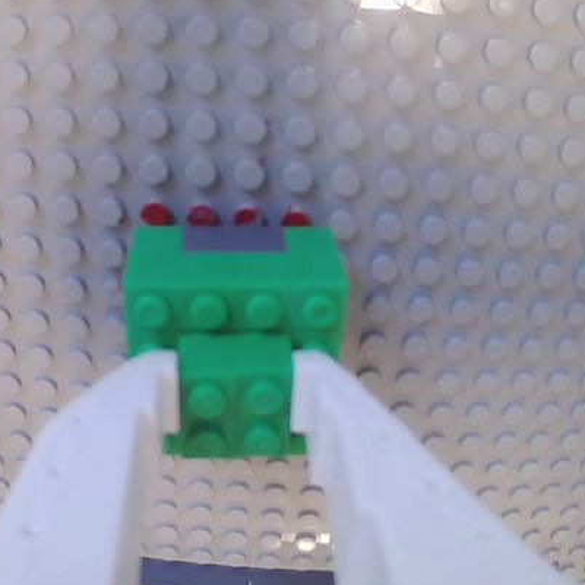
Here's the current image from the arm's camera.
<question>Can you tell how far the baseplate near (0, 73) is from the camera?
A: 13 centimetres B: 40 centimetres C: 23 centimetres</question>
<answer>A</answer>
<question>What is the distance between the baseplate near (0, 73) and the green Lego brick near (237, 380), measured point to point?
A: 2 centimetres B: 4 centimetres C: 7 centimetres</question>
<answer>C</answer>
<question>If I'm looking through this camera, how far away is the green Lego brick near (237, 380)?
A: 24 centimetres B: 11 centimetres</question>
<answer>B</answer>
